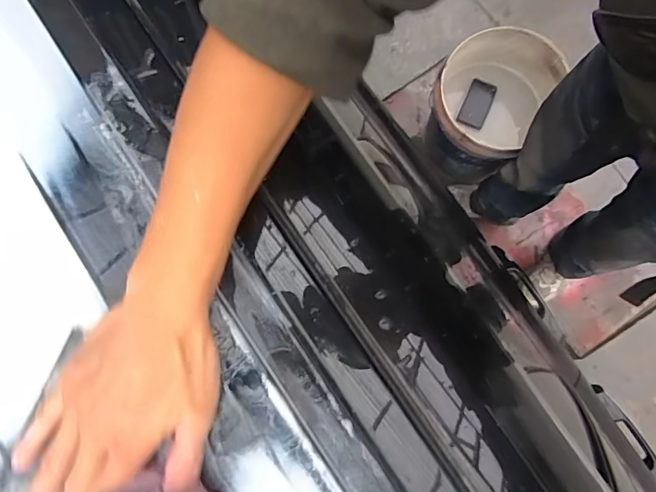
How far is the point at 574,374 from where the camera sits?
0.872 meters

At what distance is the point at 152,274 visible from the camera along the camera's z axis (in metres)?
0.274

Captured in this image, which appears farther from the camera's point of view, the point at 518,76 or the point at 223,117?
the point at 518,76

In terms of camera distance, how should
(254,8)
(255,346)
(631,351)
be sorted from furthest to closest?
(631,351) > (255,346) > (254,8)

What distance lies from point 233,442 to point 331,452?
0.068 meters

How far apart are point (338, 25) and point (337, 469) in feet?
0.930

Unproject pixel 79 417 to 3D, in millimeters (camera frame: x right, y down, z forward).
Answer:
(-156, 108, 285)

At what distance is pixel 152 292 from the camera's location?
0.275 m

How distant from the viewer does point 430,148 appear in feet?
4.047

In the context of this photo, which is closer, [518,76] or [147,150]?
[147,150]

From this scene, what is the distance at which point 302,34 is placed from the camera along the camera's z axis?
24.2cm

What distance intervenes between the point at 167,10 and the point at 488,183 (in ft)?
3.275

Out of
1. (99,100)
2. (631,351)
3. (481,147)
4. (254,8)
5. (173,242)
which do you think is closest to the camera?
(254,8)

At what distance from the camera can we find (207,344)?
0.951 feet

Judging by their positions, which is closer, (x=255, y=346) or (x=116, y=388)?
(x=116, y=388)

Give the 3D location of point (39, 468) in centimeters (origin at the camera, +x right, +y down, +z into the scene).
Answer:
(-18.5, 14.3, 29.1)

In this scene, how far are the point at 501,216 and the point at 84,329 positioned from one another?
1083 millimetres

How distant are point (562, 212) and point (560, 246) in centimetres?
21.1

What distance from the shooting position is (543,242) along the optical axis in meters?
1.360

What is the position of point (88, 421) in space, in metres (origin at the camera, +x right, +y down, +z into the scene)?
(-0.149, 0.109, 0.282)

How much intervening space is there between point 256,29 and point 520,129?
108.5cm

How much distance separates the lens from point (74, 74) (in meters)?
0.367

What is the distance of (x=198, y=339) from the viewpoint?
28.5 centimetres
